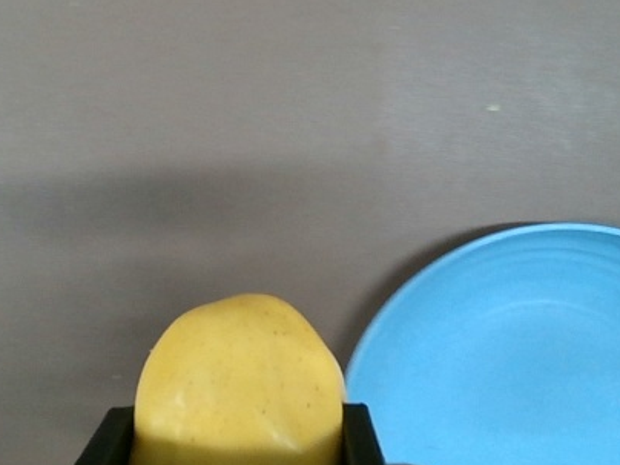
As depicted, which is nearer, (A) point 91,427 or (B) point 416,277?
(B) point 416,277

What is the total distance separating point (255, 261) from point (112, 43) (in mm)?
129

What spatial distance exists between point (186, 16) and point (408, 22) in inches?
4.19

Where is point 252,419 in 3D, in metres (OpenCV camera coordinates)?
(-0.014, 0.044, 0.140)

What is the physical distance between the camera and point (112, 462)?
131 mm

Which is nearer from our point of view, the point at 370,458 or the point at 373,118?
the point at 370,458

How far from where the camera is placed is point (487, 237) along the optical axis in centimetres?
26.5

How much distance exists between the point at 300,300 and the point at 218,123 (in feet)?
0.32

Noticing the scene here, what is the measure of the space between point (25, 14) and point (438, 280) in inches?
9.44

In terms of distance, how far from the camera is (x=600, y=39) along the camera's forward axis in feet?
0.91

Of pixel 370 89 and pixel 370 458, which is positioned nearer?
pixel 370 458

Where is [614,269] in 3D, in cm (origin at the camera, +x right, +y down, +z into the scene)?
(13.9, 1.7, 27.8)

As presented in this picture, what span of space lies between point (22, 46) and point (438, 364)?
0.849 feet

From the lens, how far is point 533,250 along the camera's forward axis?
10.87 inches

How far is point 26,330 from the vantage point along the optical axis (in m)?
0.31

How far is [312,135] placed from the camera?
0.29m

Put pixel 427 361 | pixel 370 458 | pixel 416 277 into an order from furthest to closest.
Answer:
1. pixel 427 361
2. pixel 416 277
3. pixel 370 458

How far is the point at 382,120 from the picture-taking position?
28.5cm

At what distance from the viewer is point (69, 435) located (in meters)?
0.31

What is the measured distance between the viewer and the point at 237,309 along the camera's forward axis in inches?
6.32

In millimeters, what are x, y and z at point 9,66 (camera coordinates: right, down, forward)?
(-152, -84, 289)

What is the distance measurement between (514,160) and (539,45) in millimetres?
54

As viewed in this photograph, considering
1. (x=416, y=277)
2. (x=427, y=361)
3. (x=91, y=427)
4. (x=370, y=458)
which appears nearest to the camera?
(x=370, y=458)
